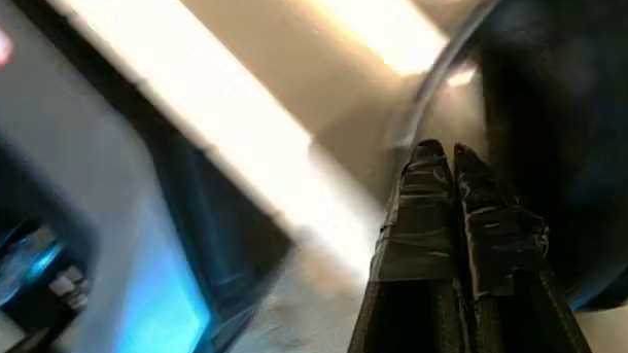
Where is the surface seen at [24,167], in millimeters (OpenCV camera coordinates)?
(-194, -5, 470)

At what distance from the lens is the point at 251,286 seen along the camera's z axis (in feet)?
1.717

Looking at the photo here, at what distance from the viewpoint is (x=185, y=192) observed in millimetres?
435

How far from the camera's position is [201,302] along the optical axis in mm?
472

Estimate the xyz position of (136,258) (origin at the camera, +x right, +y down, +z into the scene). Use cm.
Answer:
(-11.8, 5.6, 45.7)

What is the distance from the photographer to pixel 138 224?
439 mm

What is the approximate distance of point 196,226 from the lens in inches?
17.55

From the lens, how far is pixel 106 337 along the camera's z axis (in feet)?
1.682

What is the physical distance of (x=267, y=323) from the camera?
779 mm

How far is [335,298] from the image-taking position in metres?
0.723

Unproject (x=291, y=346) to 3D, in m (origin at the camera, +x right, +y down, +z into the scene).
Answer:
(-0.026, 0.200, 0.778)

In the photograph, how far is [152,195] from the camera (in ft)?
1.385
